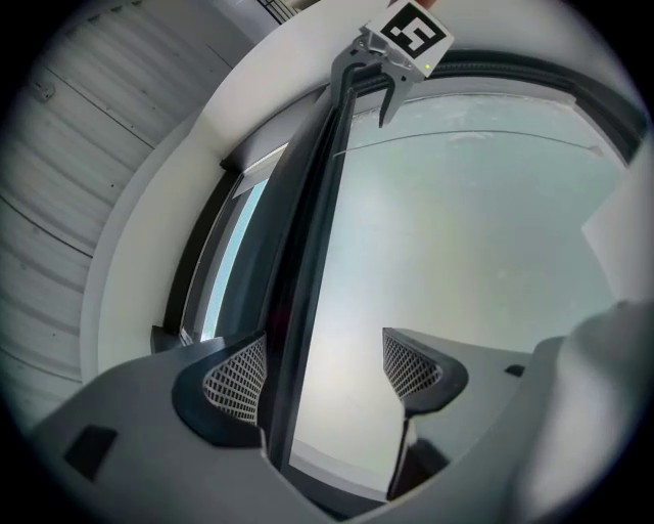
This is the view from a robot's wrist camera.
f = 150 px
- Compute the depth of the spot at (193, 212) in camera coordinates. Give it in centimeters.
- Around 58.5 cm.
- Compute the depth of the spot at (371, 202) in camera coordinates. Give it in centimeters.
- Around 22.3 cm.
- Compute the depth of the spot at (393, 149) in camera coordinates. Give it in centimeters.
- Around 24.3 cm.
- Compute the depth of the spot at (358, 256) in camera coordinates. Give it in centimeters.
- Around 20.0 cm.
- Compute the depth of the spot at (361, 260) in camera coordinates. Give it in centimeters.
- Around 19.6 cm.
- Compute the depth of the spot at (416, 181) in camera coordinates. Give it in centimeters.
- Around 19.7 cm.
